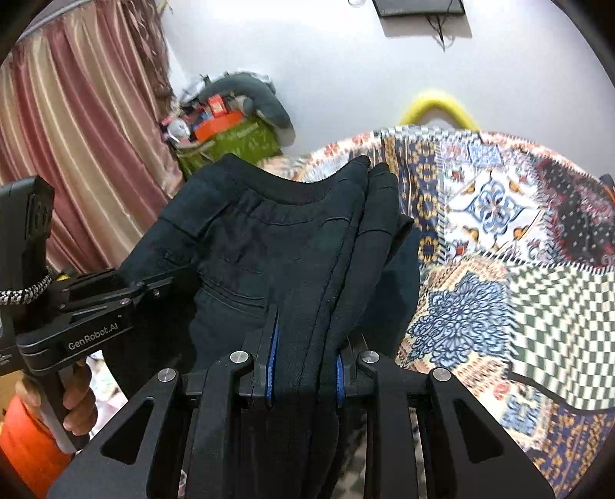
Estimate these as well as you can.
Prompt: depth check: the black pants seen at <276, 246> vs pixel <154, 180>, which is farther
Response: The farther one is pixel <154, 180>.

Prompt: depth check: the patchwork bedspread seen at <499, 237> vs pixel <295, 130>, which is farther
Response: The farther one is pixel <295, 130>.

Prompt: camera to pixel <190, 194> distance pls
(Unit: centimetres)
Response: Its depth is about 18.7 centimetres.

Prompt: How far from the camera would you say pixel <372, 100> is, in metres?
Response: 1.003 metres or so.

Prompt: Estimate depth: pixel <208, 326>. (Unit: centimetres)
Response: 16.6 centimetres from the camera.

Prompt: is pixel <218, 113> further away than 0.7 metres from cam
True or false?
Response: True.

